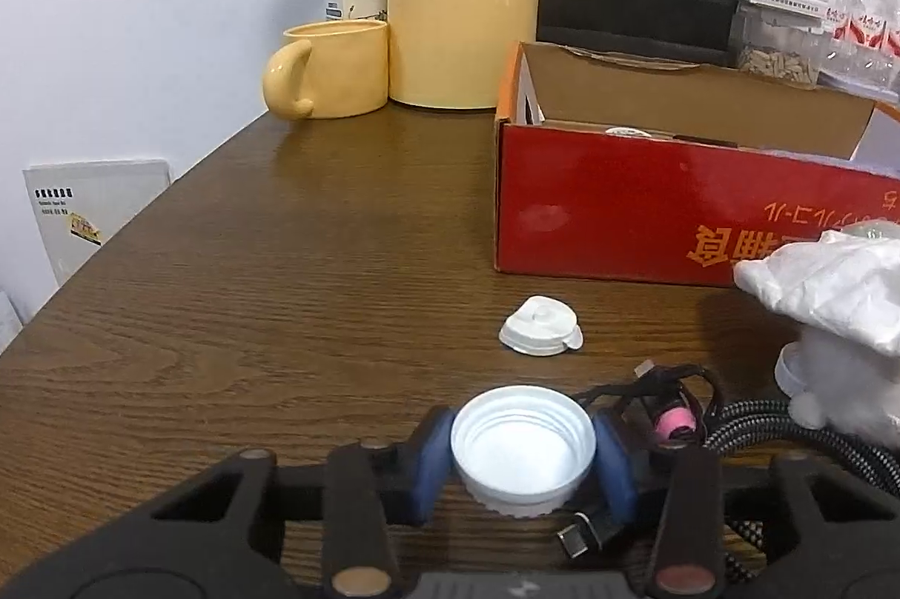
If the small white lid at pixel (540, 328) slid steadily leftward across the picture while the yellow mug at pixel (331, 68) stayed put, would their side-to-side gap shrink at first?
yes
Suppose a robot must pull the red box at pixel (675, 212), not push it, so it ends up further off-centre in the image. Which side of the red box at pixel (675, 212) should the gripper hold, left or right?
right
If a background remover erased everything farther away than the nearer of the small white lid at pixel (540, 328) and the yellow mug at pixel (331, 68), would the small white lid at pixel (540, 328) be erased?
no
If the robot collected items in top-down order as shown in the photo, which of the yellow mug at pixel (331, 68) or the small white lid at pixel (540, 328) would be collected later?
the small white lid
